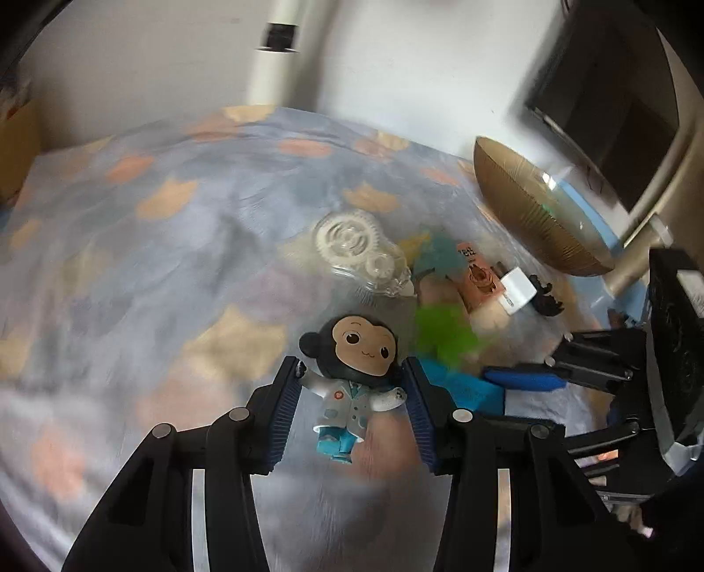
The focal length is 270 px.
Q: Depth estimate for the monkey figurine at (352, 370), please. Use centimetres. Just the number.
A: 10.6
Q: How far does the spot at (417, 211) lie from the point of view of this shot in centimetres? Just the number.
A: 25.4
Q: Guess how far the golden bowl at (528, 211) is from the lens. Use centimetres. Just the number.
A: 21.6
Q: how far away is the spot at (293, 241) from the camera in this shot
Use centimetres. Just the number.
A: 18.5
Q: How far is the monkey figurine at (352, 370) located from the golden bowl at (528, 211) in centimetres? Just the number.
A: 23.6
